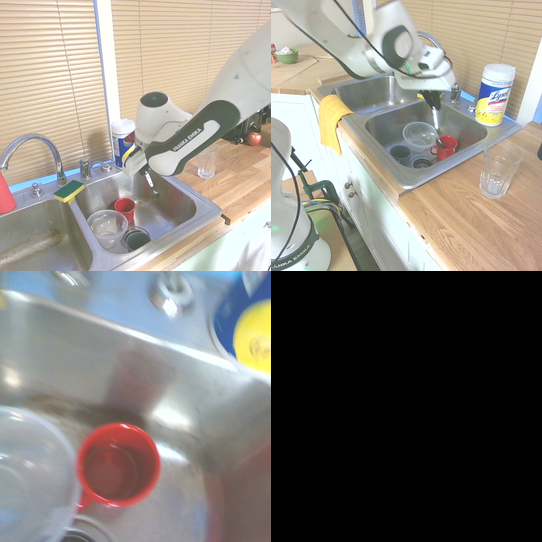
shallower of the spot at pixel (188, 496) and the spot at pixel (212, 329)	spot at pixel (212, 329)
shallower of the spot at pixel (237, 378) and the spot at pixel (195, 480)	spot at pixel (237, 378)
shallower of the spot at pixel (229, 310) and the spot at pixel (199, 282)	spot at pixel (229, 310)
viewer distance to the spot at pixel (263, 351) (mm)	261
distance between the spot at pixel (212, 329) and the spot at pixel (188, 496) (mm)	207
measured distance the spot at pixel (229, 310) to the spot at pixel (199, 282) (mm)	74
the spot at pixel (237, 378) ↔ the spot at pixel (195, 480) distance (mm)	163
